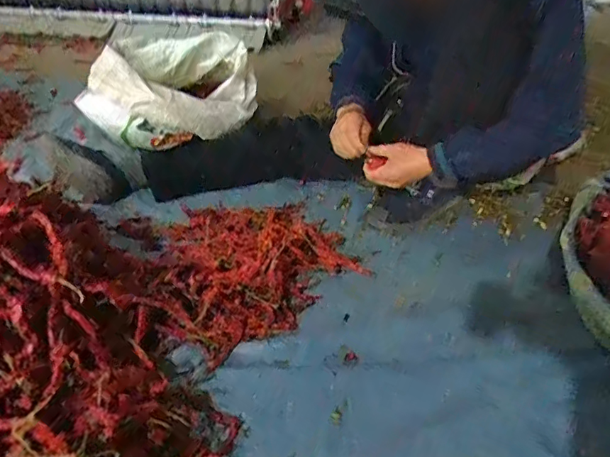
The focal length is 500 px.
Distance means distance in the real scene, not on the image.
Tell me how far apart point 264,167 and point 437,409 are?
869 mm

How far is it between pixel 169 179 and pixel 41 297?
2.756ft

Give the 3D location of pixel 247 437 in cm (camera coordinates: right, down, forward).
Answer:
(-7.3, 26.6, 63.2)

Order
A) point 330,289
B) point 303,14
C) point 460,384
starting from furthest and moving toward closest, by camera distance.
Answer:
point 303,14 > point 330,289 > point 460,384

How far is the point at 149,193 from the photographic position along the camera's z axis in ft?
3.732

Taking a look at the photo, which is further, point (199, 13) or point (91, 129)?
point (199, 13)

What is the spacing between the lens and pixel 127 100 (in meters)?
1.225

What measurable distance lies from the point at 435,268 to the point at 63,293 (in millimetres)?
631

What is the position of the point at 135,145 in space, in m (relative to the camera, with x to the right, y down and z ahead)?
(-0.455, -0.222, 1.333)

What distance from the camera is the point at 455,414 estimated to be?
66.3 centimetres

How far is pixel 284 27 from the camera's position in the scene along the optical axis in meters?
2.494

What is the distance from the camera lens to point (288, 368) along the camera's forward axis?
0.726 metres

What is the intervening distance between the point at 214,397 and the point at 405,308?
1.120ft

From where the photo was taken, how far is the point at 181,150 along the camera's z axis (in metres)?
1.361

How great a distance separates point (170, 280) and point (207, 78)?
2.588ft

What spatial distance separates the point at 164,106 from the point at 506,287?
0.888 m

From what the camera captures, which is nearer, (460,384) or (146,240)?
(460,384)

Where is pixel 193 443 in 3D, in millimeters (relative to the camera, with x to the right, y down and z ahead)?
(-127, 245, 564)

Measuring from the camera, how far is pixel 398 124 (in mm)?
1259

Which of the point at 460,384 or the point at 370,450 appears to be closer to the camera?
the point at 370,450

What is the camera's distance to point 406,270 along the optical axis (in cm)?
93.3

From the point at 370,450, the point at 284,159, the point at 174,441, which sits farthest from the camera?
the point at 284,159

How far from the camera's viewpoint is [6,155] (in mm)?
1273
